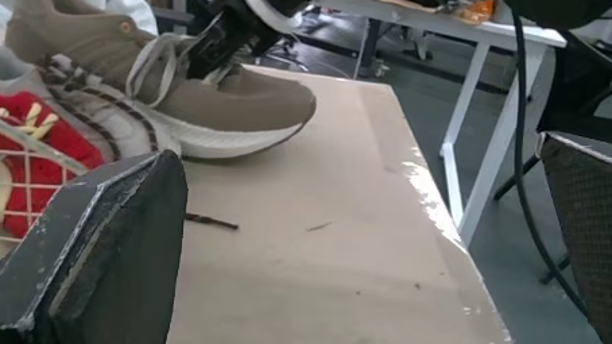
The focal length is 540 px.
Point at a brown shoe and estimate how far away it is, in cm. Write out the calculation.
Pixel: (233, 113)
Opposite edges: (14, 14), (286, 139)
Size in the image = √((286 - 14)² + (139 - 14)²) = 299 px
True size ≈ 21.8 cm
Depth = focal length · true size / size in the image = 540 · 21.8 / 299 = 39.4 cm
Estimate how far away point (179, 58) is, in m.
0.395
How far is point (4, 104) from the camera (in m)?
0.318
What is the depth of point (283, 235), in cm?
34.5
